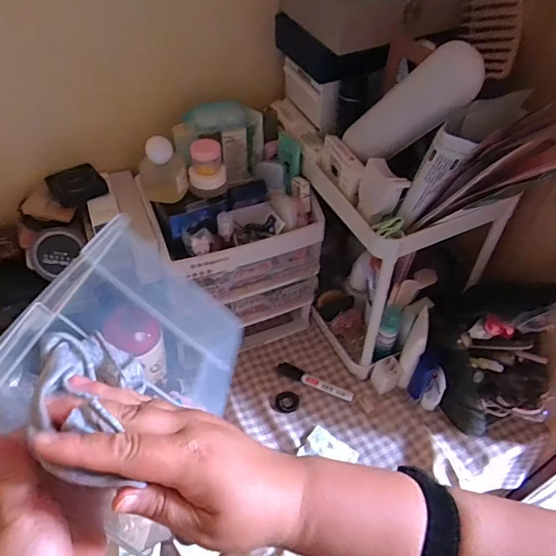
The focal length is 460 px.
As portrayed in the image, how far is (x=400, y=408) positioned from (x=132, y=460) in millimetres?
549

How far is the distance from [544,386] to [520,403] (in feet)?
0.157

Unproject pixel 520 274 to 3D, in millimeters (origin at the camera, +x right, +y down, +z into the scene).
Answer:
(326, -4, 617)

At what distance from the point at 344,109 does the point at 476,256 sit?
0.917 ft

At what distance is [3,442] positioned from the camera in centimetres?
24.8

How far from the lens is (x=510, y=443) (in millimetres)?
681

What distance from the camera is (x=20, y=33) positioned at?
0.596 meters

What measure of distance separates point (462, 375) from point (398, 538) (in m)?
0.417

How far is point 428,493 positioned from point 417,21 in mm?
516

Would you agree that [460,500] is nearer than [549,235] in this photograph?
Yes

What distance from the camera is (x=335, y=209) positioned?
1.945 feet

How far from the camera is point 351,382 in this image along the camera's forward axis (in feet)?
2.442

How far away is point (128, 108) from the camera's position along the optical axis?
0.701 m

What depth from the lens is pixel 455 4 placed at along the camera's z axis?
0.556 metres

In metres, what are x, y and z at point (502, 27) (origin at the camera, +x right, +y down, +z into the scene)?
(0.259, -0.289, 0.529)

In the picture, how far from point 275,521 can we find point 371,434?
464mm

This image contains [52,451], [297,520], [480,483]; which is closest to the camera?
[52,451]

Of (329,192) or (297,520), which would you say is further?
(329,192)

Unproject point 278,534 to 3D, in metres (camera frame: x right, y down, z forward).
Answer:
(0.000, 0.146, 0.261)

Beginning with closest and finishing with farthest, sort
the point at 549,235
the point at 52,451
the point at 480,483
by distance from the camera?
the point at 52,451 < the point at 549,235 < the point at 480,483

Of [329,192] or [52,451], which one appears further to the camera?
[329,192]

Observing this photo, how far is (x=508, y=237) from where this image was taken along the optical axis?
24.25 inches

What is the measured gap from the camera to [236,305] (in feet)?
2.208
